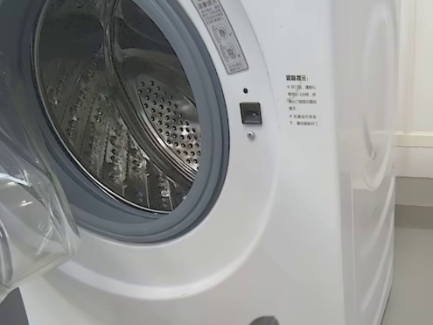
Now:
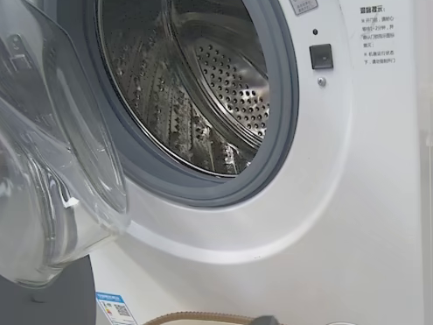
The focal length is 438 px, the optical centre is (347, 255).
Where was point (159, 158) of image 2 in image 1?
[89, 191]
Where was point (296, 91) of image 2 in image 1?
[227, 141]
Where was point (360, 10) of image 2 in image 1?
[286, 77]
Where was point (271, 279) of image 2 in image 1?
[198, 316]
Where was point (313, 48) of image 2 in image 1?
[243, 105]
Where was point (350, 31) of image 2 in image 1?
[276, 94]
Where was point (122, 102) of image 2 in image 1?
[56, 133]
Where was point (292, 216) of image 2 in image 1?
[221, 256]
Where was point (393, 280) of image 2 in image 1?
[316, 321]
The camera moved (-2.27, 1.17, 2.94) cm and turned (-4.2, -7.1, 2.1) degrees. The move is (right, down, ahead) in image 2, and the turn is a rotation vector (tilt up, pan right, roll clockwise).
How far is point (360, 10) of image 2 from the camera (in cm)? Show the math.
In image 1: (286, 77)
Lens distortion: small
Without the rotation = (286, 77) rotated by (4.2, 7.1, -2.1) degrees = (332, 42)
Parallax in y = 42 - 10 = 32 px
Pixels from centre = 42 - 255 = -213 px
Depth = (focal length * move down - pixels from centre * move ahead) / parallax = (438 * 1.17 - (-213) * 2.94) / 32 = (512.46 - (-626.22)) / 32 = 1138.68 / 32 = 35.6 cm
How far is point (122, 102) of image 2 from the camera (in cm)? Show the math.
In image 1: (56, 133)
Lens distortion: too large to triangulate
Estimated depth: about 58.6 cm
